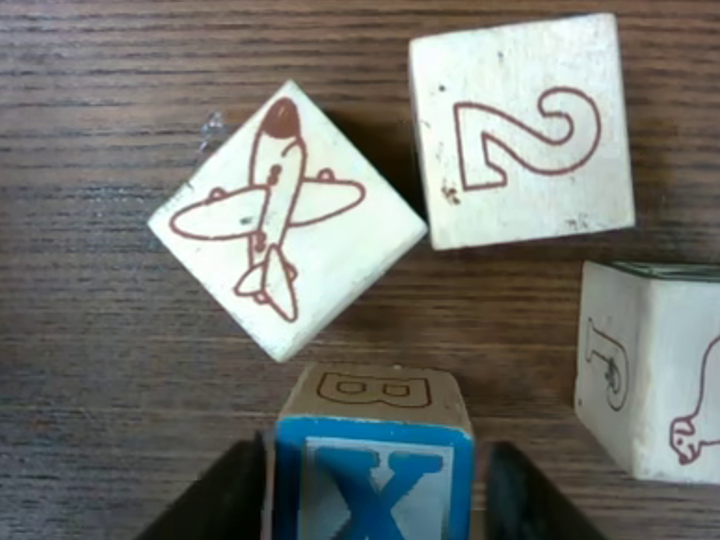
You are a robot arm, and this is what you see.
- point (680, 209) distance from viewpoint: 0.11 m
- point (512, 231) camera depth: 0.08 m
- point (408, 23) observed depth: 0.11 m
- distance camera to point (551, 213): 0.08 m
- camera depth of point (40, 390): 0.13 m
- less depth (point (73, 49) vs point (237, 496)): Point (237, 496)
